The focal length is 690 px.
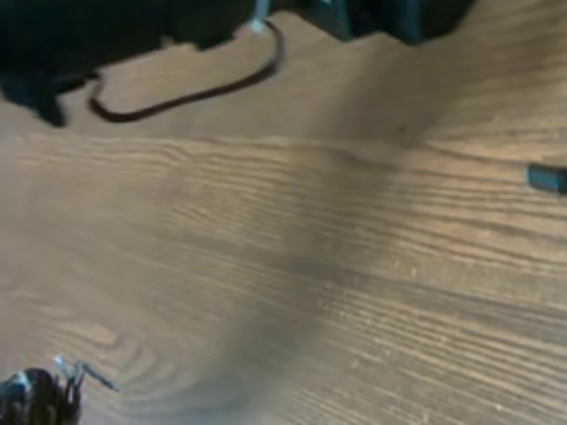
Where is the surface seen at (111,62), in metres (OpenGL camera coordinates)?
(-0.059, 0.053, -0.253)

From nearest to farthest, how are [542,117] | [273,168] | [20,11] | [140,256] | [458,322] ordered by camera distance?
[20,11]
[542,117]
[458,322]
[273,168]
[140,256]

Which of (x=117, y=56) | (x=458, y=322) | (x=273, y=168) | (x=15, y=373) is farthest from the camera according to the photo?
(x=15, y=373)

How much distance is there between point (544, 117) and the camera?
0.970 feet

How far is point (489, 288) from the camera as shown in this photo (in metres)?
0.307

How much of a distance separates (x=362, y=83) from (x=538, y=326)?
0.603 ft

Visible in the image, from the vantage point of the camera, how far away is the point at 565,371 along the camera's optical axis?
270mm

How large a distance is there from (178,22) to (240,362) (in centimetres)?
26.0

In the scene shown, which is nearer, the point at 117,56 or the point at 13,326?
the point at 117,56

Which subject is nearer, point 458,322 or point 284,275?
point 458,322

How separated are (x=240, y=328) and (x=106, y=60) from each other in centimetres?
24.7

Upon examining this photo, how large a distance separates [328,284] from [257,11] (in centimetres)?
18.4

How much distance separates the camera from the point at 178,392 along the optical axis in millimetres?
505

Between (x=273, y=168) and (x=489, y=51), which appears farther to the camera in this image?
(x=273, y=168)

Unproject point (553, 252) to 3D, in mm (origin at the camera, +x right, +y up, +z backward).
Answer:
(116, -18, -282)

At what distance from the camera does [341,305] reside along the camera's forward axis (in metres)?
0.385

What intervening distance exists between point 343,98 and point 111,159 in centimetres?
32.1

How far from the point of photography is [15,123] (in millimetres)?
919

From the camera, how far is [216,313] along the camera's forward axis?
0.483 m

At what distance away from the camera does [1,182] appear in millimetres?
916

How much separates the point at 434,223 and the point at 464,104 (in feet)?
0.203

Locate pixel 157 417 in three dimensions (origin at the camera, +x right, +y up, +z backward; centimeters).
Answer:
(-8.5, -14.4, -52.2)

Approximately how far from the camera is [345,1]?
243mm
